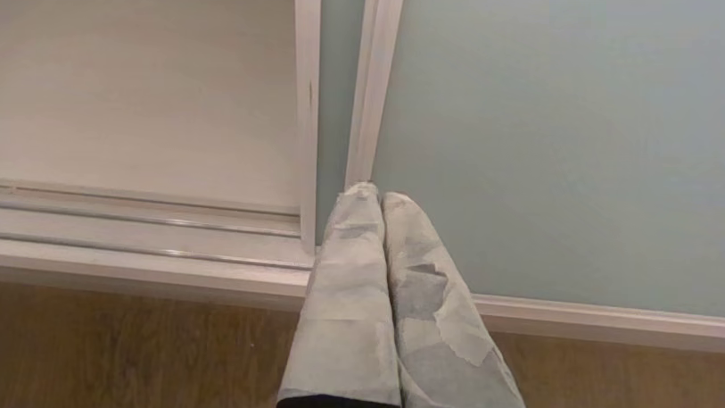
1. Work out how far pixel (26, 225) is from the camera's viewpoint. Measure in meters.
I'd say 0.651 m.
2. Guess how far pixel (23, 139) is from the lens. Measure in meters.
Close to 0.698 m.
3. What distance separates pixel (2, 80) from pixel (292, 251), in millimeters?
~453 mm
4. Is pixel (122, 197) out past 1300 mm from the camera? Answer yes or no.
No.
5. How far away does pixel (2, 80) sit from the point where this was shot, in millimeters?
Approximately 735 mm.
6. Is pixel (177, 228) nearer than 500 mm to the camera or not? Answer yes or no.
No.
